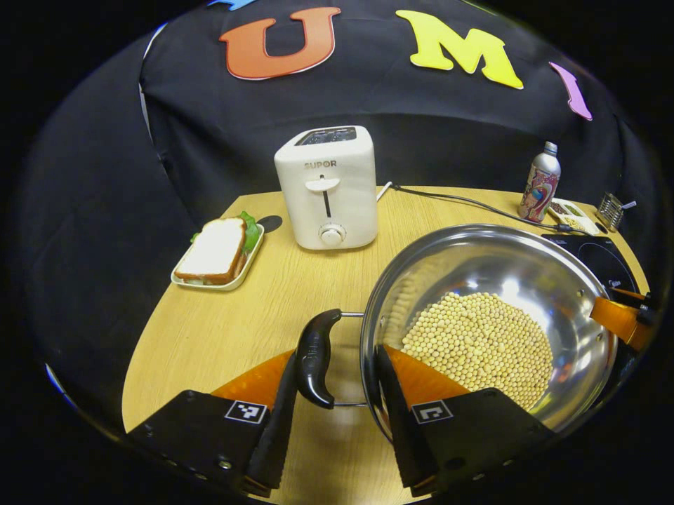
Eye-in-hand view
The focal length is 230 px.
I want the one farther from the camera, the pot at pixel (488,322) or the spot at (481,182).
Answer:
spot at (481,182)
Give the depth of the spot at (333,193) relative to the camera. Measure in centimetres.
Answer:
24.3
Roughly how far is the spot at (481,182) from the pot at pixel (488,322) in the actual scene, in centimetres?
Answer:
49.4
how far the spot at (302,186) from the spot at (154,258)
Measure in centimetres.
Answer:
53.1
Check whether the spot at (284,266) lies at a greater depth than the spot at (156,271). Reply YES or NO.
Answer:
NO.
